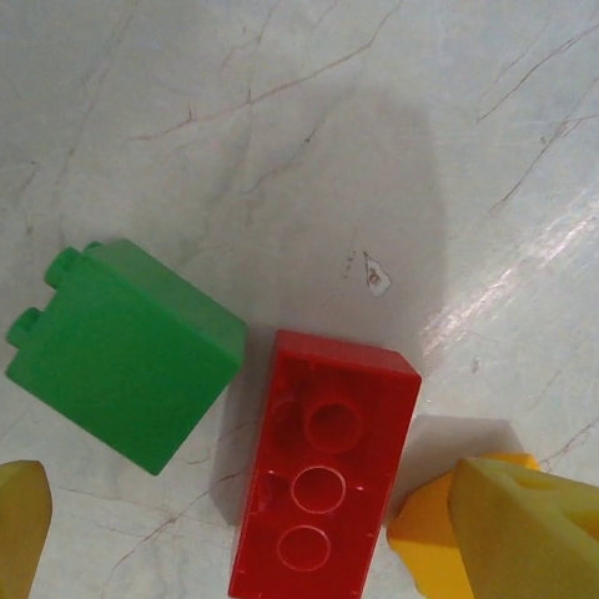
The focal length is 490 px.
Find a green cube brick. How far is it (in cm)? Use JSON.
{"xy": [126, 350], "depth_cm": 9.8}
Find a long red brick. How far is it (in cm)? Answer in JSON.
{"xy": [326, 481], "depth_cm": 11.4}
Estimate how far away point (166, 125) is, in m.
0.119
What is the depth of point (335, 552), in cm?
11.7
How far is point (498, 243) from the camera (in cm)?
12.1
